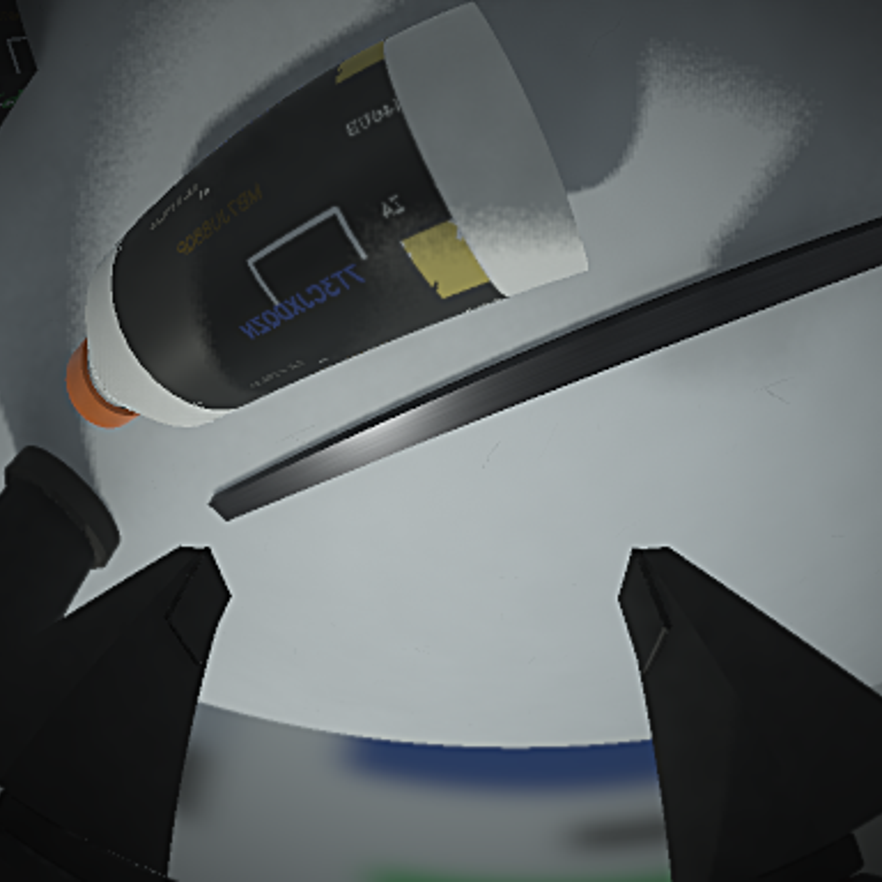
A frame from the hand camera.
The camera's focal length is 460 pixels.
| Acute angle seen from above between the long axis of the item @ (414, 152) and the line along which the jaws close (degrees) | 23 degrees |
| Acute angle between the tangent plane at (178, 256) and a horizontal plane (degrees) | 23 degrees |
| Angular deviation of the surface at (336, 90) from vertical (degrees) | 44 degrees |
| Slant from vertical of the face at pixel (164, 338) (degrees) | 90 degrees |
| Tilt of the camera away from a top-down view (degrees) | 40 degrees |
